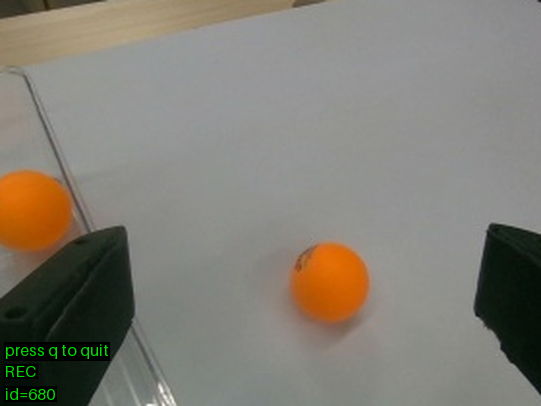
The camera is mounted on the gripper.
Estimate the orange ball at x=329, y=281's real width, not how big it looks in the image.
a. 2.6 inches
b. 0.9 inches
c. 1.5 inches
c
